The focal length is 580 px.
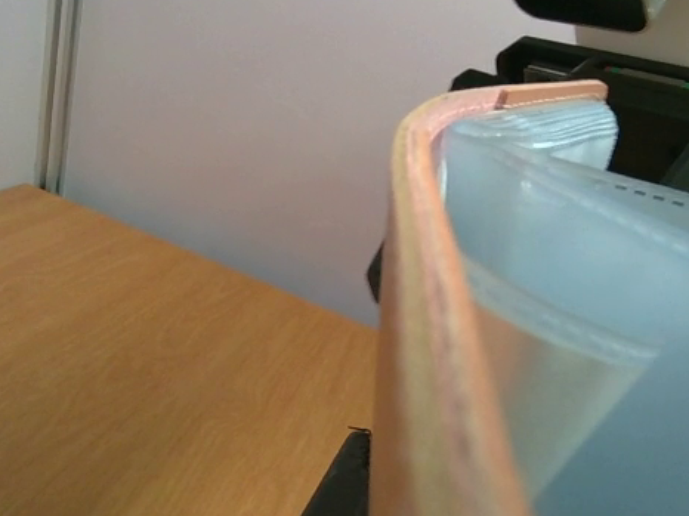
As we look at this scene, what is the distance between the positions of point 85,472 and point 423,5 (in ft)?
1.99

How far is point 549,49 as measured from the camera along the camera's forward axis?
18.4 centimetres

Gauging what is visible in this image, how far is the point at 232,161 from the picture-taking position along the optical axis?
32.68 inches

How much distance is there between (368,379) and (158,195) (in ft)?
1.40

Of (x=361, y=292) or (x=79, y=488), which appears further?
(x=361, y=292)

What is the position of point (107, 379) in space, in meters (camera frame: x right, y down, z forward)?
(-0.231, 0.119, 0.583)

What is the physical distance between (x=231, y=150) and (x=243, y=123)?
0.04 metres

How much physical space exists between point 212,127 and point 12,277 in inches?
12.31

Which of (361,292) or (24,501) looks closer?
(24,501)

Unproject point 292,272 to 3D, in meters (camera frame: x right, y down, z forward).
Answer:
(-0.075, 0.022, 0.858)

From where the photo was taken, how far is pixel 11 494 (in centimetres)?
45.1

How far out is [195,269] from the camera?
2.658ft

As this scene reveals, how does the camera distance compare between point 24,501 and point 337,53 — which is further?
point 337,53

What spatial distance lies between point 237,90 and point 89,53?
0.744ft

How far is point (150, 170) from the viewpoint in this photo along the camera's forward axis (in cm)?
87.3

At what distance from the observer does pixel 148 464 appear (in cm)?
50.6

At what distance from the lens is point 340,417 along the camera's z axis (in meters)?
0.62

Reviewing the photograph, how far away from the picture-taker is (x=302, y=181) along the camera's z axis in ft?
2.66

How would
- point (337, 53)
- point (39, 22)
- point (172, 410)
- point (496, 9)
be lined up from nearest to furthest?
1. point (172, 410)
2. point (496, 9)
3. point (337, 53)
4. point (39, 22)

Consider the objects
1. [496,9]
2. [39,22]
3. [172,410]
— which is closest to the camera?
[172,410]

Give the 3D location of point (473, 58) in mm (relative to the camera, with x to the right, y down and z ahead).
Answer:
(158, -244, 695)

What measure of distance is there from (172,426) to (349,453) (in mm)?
512

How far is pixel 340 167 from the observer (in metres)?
0.79
